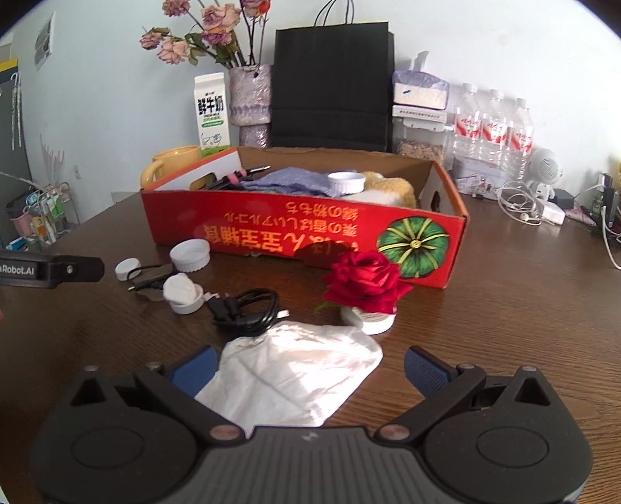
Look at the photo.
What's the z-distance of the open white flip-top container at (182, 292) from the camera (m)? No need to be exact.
0.21 meters, roughly.
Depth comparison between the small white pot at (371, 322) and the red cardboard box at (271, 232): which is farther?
The red cardboard box is further away.
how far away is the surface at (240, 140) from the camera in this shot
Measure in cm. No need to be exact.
It's roughly 63 centimeters from the lens.
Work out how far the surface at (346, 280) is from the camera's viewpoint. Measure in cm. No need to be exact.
About 19 centimeters.
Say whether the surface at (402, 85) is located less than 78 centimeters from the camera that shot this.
Yes.
